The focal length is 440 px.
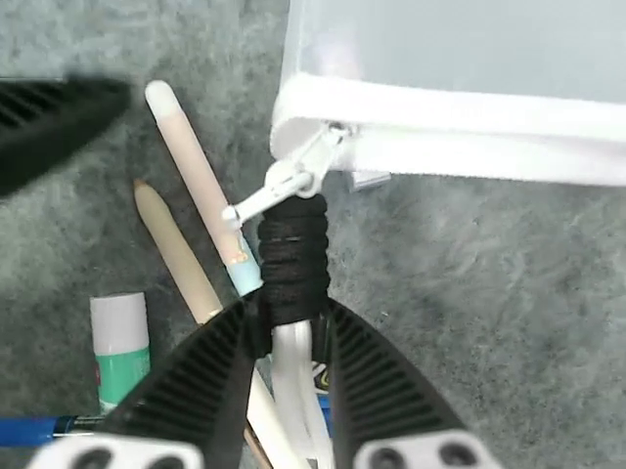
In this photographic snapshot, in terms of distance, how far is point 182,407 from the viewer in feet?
0.282

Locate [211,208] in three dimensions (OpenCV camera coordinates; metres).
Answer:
(-0.045, -0.011, 0.179)

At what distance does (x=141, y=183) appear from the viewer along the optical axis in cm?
18.5

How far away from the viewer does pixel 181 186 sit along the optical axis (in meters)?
0.186

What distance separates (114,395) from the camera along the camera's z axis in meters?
0.166

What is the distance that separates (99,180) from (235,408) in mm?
129

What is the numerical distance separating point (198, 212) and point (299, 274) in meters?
0.079

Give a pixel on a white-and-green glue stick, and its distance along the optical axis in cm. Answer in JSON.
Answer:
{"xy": [122, 350], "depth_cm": 16.8}

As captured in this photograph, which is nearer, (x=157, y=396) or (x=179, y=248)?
(x=157, y=396)

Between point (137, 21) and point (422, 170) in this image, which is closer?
point (422, 170)

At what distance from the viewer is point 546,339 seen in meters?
0.191

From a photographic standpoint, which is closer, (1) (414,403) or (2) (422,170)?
(1) (414,403)

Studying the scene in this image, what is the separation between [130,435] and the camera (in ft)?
0.251

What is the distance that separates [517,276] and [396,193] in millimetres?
63

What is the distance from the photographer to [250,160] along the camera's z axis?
18.7 cm

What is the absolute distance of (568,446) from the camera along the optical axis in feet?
0.622

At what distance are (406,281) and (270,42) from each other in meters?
0.119

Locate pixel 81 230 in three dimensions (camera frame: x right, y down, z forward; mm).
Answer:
(-100, -2, 184)
